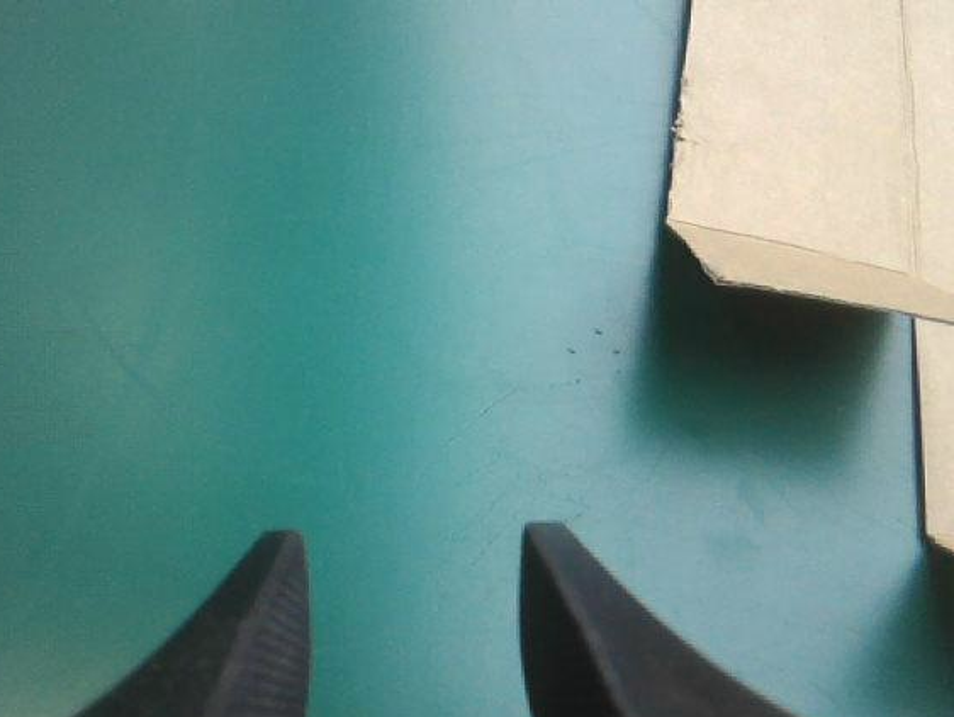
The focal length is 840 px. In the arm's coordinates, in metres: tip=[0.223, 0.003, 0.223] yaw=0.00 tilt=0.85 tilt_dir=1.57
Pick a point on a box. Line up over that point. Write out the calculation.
Box: at (800, 153)
Where the gripper would land: (411, 703)
Offset right in the picture: about 0.162 m
Offset up in the picture: about 0.203 m
Picture right, in the arm's axes = (cos(yaw), sin(yaw)) = (cos(0.00), sin(0.00)) = (1.000, 0.000)
Picture up, in the arm's axes = (-sin(yaw), cos(yaw)) = (0.000, 1.000)
Move = offset right * picture right + offset up * picture up = 0.162 * (1.000, 0.000) + 0.203 * (0.000, 1.000) = (0.162, 0.203) m
Target = tip + move = (0.223, 0.003) + (0.162, 0.203) = (0.385, 0.206) m
Distance to move = sqrt(0.162^2 + 0.203^2) = 0.260 m
Lined up before the move (within 0.02 m)? 0.260 >= 0.02, so no
